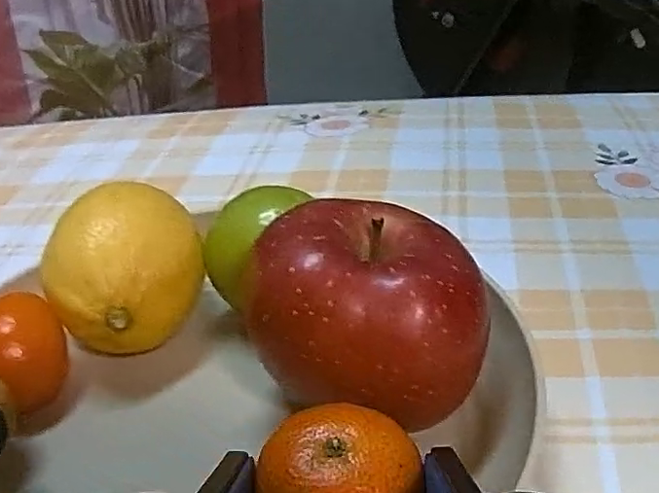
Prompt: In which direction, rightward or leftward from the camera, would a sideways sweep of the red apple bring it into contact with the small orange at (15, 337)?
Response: Leftward.

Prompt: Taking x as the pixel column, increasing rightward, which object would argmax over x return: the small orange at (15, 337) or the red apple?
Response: The red apple.

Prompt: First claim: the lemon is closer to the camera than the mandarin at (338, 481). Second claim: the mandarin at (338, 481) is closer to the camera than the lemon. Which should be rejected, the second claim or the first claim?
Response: The first claim.

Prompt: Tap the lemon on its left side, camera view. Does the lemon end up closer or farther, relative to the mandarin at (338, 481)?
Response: Closer.

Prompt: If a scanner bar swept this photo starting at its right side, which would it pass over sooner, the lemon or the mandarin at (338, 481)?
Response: The mandarin.

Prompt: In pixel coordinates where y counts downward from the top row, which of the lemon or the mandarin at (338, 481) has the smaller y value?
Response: The lemon.

